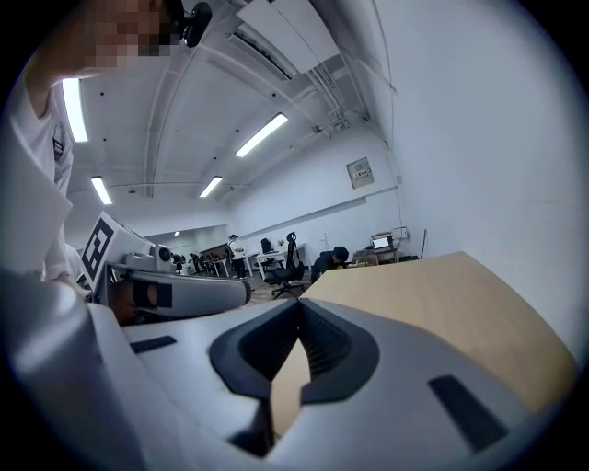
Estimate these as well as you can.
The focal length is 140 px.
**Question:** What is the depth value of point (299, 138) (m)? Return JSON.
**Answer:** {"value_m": 2.86}

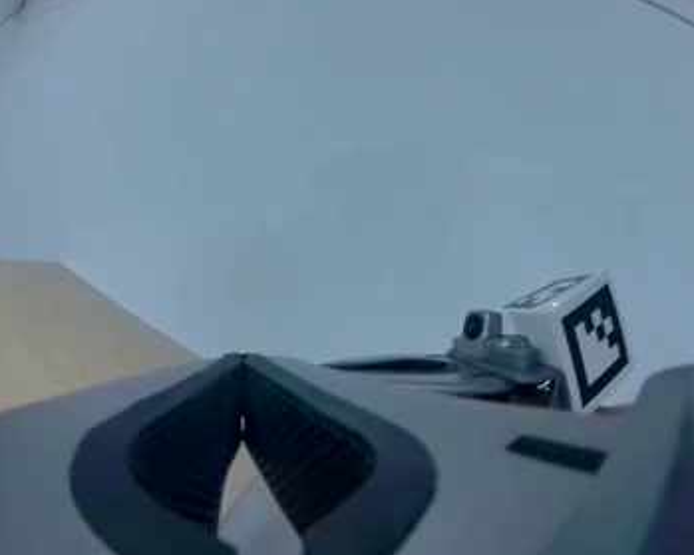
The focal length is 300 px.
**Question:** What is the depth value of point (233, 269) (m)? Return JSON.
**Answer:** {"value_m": 0.76}

